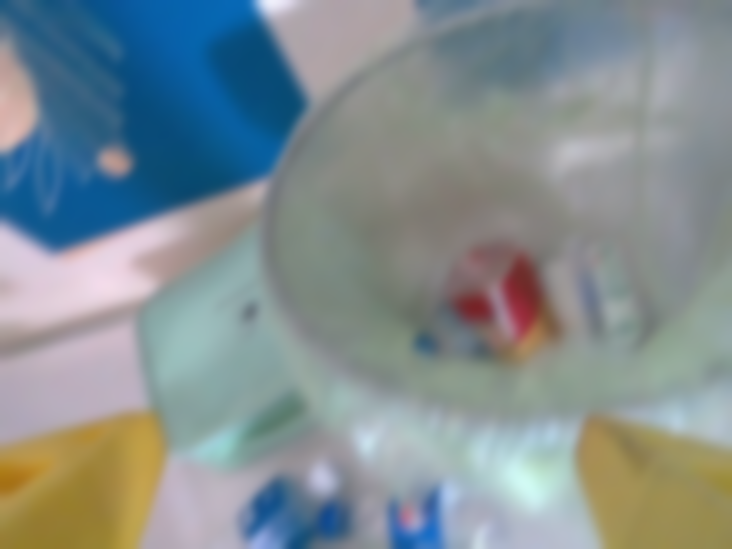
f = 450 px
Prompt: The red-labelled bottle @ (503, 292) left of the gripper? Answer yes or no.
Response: no

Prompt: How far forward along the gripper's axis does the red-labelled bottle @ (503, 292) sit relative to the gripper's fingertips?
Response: Estimated 0.209 meters.

